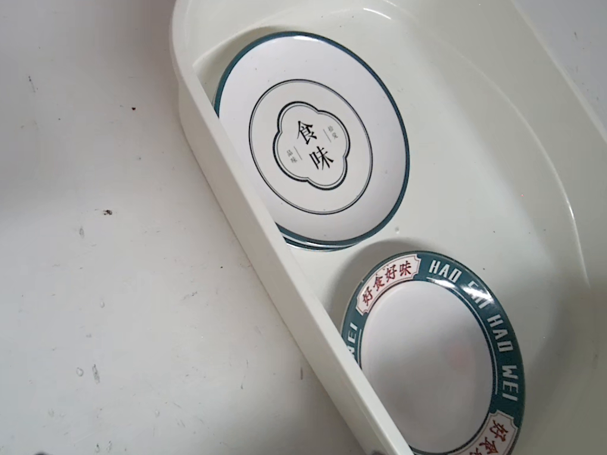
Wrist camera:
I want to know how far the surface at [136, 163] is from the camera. Somewhere near 29.9 cm.
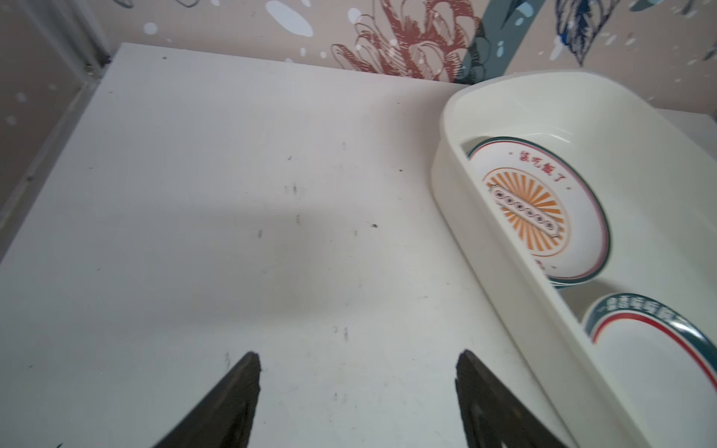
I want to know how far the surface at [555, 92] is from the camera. Somewhere near 34.5 cm.
